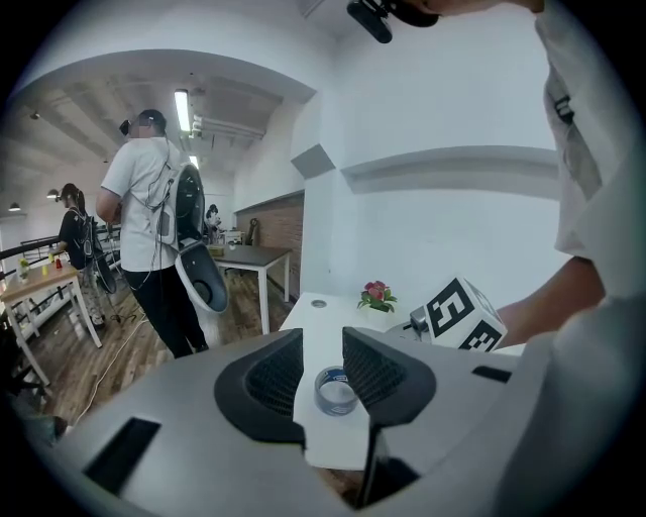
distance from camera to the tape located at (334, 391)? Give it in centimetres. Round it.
26 cm

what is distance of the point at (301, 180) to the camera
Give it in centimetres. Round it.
145 cm

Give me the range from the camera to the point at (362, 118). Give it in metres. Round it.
0.78 m

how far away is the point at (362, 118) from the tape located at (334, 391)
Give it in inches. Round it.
52 in

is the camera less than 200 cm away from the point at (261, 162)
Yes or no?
no

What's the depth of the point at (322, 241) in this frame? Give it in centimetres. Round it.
113 cm

